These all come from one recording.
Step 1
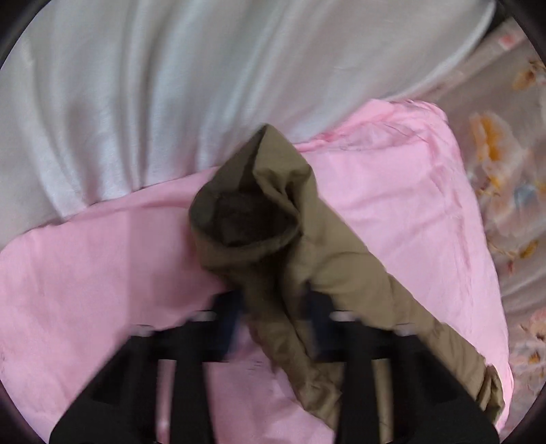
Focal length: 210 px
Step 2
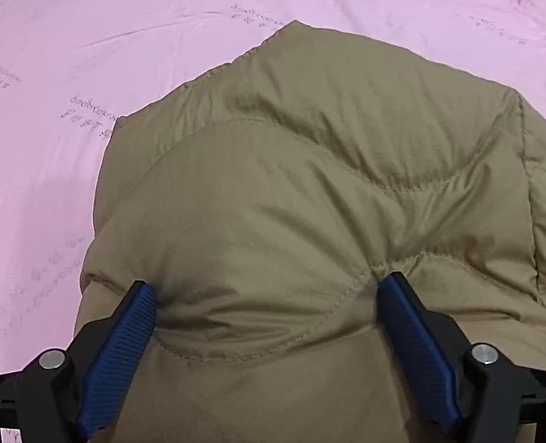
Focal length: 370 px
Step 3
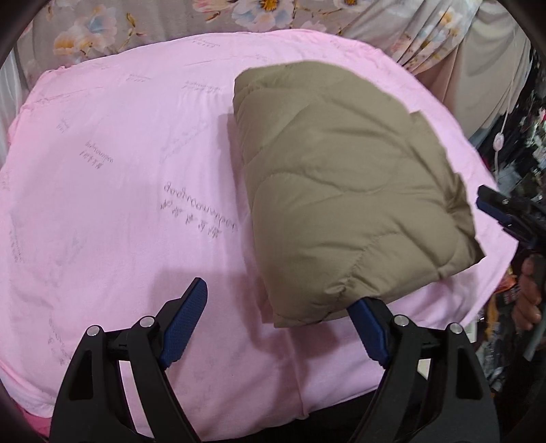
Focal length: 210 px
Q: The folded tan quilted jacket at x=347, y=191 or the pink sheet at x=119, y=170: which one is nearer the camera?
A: The folded tan quilted jacket.
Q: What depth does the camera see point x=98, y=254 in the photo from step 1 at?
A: About 8.7cm.
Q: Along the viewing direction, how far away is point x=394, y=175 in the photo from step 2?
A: It's roughly 12.0cm from the lens.
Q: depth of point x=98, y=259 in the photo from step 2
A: It's about 12.4cm away.
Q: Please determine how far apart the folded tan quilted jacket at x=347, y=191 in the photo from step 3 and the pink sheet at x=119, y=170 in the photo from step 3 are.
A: Roughly 27.8cm.
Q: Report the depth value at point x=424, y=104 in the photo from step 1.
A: About 26.2cm from the camera.
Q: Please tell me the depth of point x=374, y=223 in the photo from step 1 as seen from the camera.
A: The camera is 16.4cm from point x=374, y=223 in the photo from step 1.
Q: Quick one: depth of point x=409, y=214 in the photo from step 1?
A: 17.2cm.
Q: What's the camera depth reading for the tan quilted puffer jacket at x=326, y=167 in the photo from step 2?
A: I'd estimate 12.0cm.
